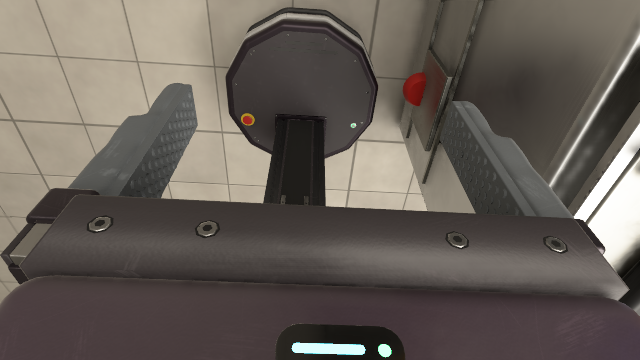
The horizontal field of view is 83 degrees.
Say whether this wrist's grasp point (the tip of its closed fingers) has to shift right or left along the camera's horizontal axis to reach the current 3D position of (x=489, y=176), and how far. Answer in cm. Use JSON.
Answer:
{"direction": "right", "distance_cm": 5.6}

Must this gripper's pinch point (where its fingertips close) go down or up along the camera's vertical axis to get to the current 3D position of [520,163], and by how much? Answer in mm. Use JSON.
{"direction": "down", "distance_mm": 24}

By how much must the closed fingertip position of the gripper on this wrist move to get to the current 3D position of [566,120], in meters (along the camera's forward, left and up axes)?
(0.402, -0.383, 0.063)

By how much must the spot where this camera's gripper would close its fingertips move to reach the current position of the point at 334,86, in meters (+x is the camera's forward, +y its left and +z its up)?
(1.039, -0.047, 0.280)

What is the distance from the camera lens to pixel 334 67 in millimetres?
1160

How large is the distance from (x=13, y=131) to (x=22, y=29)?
50.8 centimetres

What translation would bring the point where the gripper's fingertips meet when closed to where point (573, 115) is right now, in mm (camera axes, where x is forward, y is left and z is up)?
(388, -384, 68)

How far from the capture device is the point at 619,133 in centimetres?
50.2

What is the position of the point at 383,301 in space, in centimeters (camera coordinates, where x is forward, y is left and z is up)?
(6.1, -1.1, -2.0)

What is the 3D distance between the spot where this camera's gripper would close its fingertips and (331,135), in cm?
116.5

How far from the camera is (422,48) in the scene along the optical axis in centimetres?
130.9

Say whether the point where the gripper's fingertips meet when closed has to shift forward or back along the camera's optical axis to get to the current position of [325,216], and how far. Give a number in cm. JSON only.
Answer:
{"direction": "back", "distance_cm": 8.4}

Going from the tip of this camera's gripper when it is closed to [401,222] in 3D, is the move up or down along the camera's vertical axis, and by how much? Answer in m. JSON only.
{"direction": "down", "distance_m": 0.039}

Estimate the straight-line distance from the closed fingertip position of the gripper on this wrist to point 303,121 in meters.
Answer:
1.107

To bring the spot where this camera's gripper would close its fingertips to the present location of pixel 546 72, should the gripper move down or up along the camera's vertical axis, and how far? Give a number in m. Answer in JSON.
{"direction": "up", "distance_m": 0.153}

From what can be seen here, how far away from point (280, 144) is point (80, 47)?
909 mm

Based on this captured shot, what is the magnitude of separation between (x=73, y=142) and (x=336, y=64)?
1.284m

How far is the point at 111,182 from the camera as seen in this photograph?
0.099 metres

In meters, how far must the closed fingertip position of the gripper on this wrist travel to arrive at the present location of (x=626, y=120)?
0.588

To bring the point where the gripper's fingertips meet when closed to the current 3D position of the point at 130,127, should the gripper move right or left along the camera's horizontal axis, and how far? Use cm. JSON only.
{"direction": "left", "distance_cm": 6.4}
